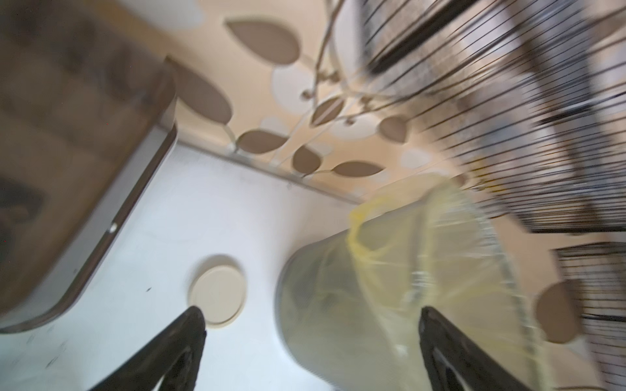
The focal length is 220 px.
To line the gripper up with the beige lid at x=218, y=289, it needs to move 14.2cm to the left.
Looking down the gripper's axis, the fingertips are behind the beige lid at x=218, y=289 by 17.3cm.
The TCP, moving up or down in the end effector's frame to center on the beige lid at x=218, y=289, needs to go 18.2cm down.
